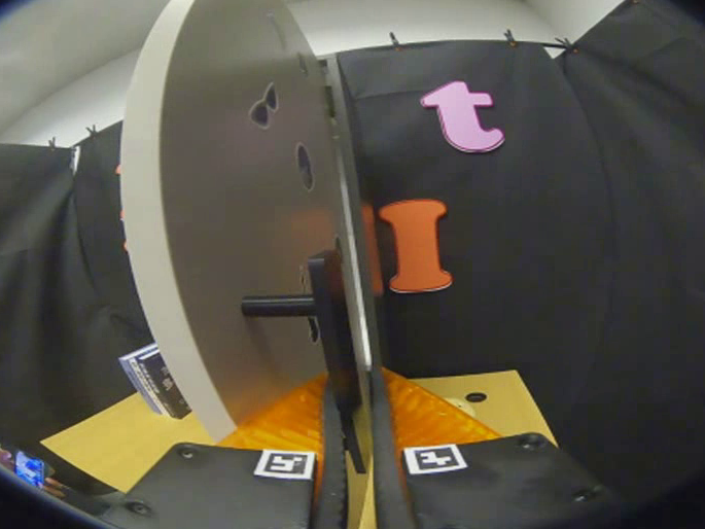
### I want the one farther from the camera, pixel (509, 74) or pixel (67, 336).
pixel (67, 336)

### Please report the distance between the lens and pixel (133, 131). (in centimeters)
7.3 cm

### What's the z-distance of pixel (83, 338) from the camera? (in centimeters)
113.8 cm

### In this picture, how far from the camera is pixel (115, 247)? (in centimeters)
115.2 cm

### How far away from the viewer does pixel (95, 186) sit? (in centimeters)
113.8 cm

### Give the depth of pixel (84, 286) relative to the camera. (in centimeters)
117.5 cm

